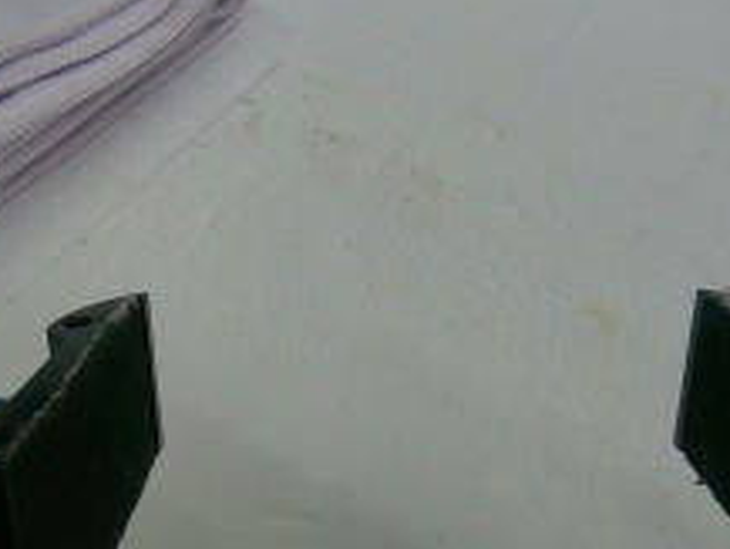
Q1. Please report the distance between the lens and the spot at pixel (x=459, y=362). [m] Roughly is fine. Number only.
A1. 0.17

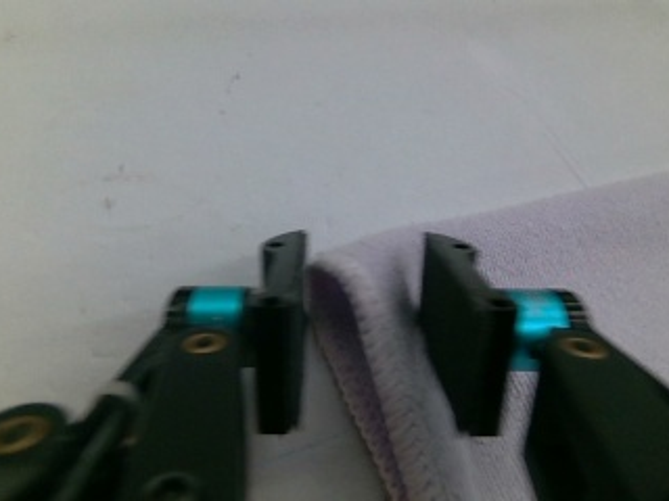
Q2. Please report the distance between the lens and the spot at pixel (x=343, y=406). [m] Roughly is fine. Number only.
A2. 0.09

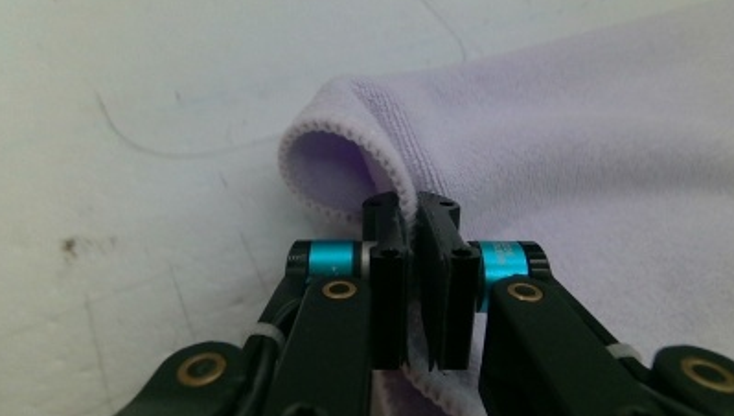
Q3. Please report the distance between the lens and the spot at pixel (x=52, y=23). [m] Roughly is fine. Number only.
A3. 0.15

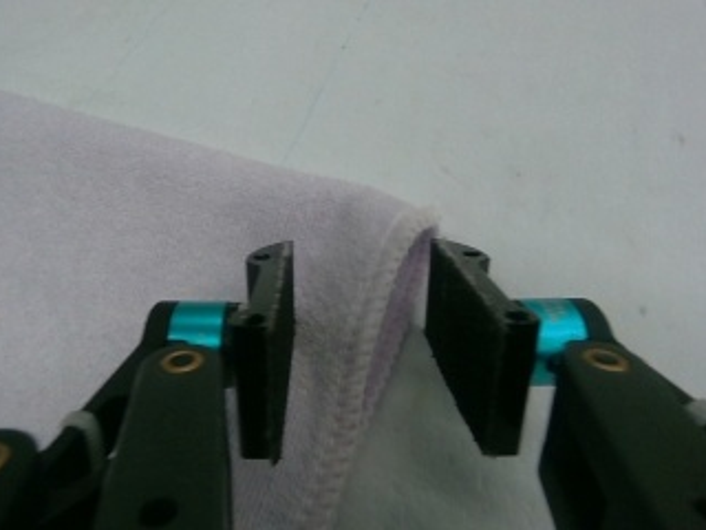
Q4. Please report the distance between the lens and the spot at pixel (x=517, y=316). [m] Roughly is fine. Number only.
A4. 0.07

